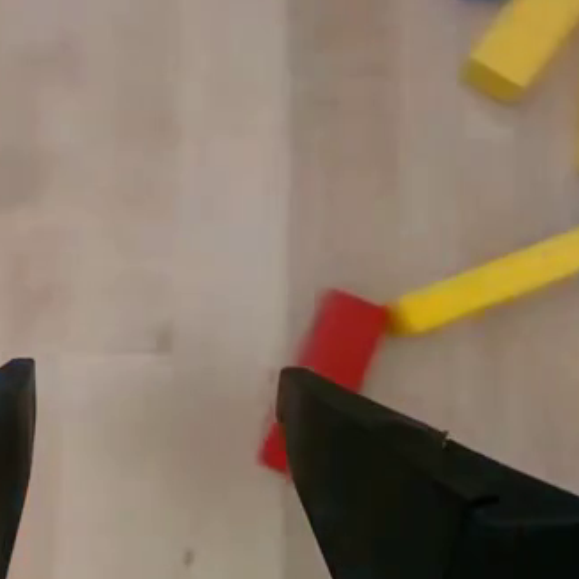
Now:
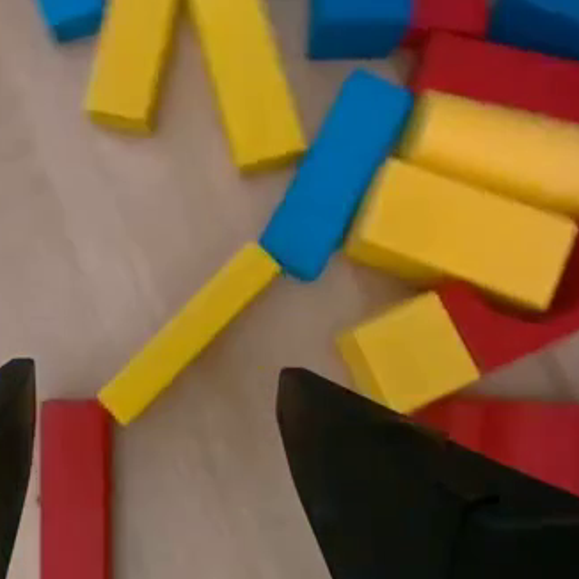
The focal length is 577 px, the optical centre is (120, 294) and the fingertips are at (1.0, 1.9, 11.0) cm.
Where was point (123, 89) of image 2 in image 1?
[513, 54]
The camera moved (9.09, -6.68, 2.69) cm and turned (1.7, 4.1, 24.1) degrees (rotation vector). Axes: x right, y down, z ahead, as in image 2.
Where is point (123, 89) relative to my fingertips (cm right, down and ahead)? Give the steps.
In image 1: (513, 54)
Lens distortion: small
Without the rotation = (513, 54) rotated by (-1.7, -4.1, -24.1) degrees = (332, -42)
Shift in x = 332 − 123 = 209 px
Pixels from centre = 332 − 120 = 212 px
Depth = (focal length × move right − pixels from centre × move ahead) ÷ shift = (577 × 9.09 − 212 × 2.69) ÷ 209 = (5244.93 − 570.28) ÷ 209 = 4674.65 ÷ 209 = 22.4 cm
Right of the camera = (x − centre x) × depth ÷ focal length = (123 − 120) × 22.4 ÷ 577 = 0.1 cm
Down from the camera = (y − centre y) × depth ÷ focal length = (89 − 294) × 22.4 ÷ 577 = -8.0 cm
Offset = (right, down, depth) − fingertips = (0.1, -8.0, 22.4) − (1.0, 1.9, 11.0) = (-0.9, -9.9, 11.4) cm
Would closing now pinch that exact spot? no
